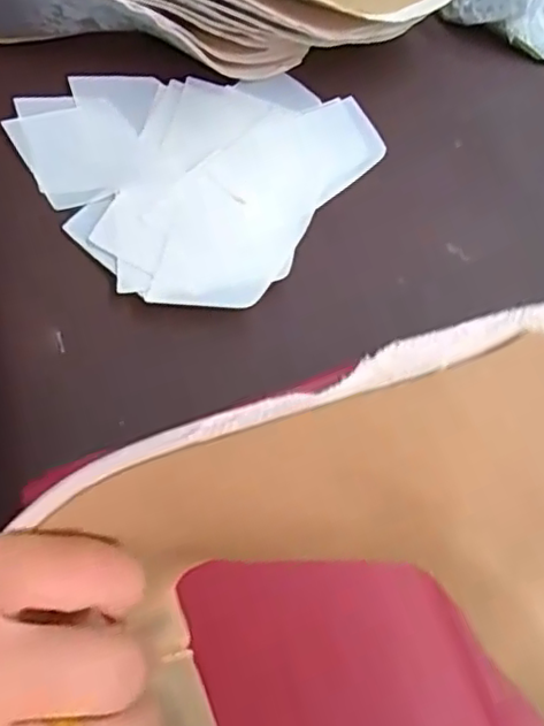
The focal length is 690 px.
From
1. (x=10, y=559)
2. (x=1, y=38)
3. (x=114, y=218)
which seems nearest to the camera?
(x=10, y=559)

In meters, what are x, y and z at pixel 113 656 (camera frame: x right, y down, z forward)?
(-0.035, 0.065, 0.170)

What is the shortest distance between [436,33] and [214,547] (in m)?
0.365

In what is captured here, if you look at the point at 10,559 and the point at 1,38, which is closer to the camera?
the point at 10,559

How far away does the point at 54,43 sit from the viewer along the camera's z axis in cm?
39.5

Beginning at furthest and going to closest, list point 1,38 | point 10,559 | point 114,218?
1. point 1,38
2. point 114,218
3. point 10,559

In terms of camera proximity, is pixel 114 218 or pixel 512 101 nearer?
pixel 114 218

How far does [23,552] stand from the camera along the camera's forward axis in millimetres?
165

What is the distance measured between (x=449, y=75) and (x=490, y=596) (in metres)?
0.356

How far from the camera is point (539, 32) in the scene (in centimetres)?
41.7

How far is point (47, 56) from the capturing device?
0.406 meters

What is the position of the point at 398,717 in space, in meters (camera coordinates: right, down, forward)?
(0.041, 0.111, 0.236)

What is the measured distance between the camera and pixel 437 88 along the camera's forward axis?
0.414 meters

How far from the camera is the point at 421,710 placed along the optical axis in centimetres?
23.6

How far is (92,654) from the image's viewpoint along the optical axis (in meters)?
0.168

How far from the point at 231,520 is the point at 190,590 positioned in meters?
0.073

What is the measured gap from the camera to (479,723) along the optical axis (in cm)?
23.3

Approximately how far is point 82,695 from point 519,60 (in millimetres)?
431

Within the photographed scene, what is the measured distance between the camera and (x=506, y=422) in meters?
0.138

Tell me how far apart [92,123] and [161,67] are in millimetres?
55

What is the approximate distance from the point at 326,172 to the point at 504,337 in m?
0.261

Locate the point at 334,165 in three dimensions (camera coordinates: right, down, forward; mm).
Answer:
(34, -109, 368)
